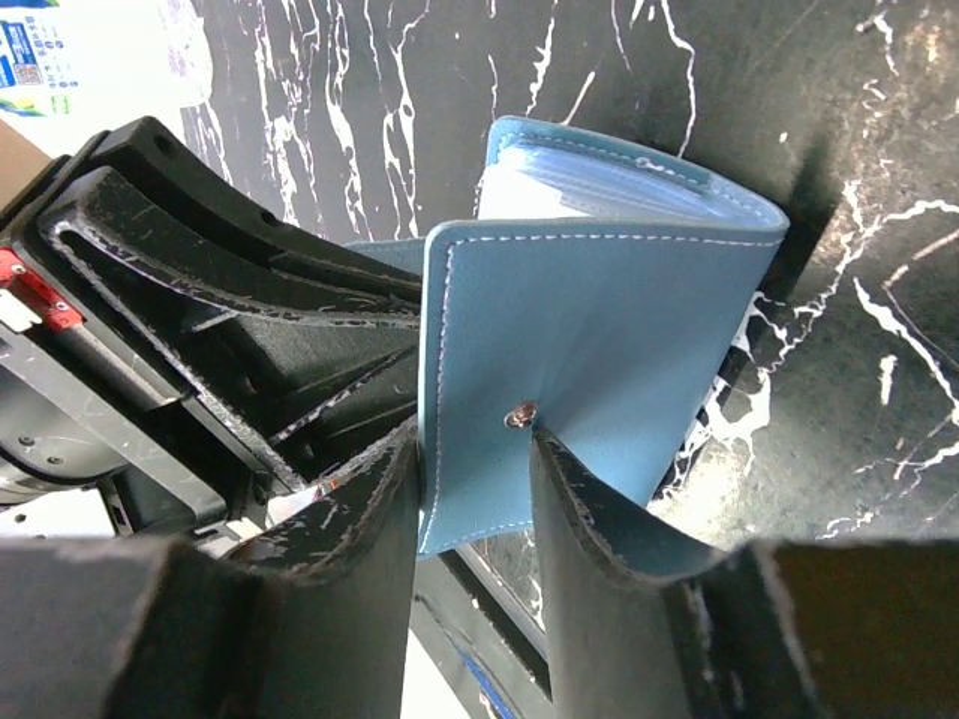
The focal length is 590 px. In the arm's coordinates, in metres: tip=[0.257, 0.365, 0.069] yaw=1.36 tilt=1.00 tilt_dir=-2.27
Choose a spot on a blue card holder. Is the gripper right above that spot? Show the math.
Blue card holder: pixel (591, 315)
Going straight down, the gripper lands at: (630, 378)
Offset right in the picture: about 0.024 m (as if seen from straight overhead; perspective puts the point's pixel left of the landing spot)
Offset up in the picture: about 0.039 m
Picture right, in the arm's axes = (cos(yaw), sin(yaw)) = (cos(1.36), sin(1.36)) = (0.209, 0.978)
Picture up, in the arm's axes = (-sin(yaw), cos(yaw)) = (-0.978, 0.209)
Move = offset right * picture right + offset up * picture up = 0.024 * (0.209, 0.978) + 0.039 * (-0.978, 0.209) = (-0.033, 0.032) m
New position = tip + move = (0.257, 0.365) + (-0.033, 0.032) = (0.224, 0.397) m
Length of the move = sqrt((-0.033)^2 + 0.032^2) = 0.046 m
Lined up (within 0.02 m)? 0.046 >= 0.02, so no
